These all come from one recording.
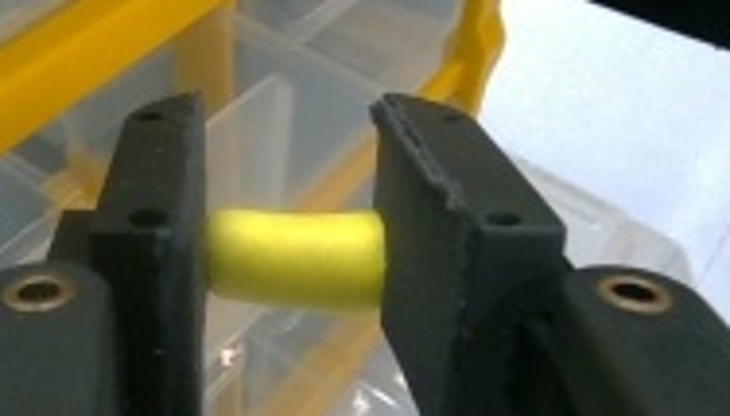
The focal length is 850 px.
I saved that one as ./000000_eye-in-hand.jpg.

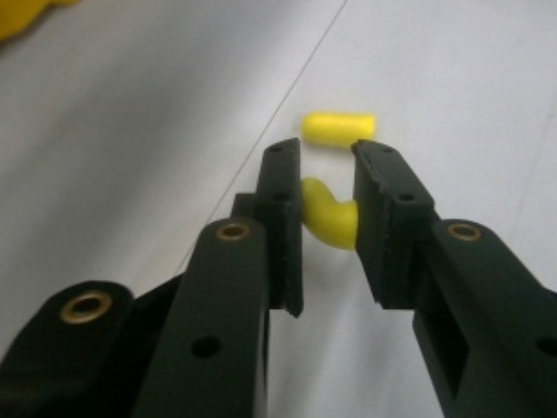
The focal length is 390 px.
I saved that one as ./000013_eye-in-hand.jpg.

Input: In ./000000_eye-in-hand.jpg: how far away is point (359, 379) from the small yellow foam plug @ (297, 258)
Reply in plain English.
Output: roughly 0.246 meters
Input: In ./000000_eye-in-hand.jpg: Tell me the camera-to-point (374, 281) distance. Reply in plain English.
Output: Maybe 0.104 meters.
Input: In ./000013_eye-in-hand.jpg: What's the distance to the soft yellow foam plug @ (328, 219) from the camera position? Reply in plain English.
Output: Somewhere near 0.104 meters.
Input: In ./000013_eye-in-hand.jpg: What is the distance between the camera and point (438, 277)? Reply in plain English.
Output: Around 0.072 meters.
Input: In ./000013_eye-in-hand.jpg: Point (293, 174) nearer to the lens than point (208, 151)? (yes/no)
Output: Yes.
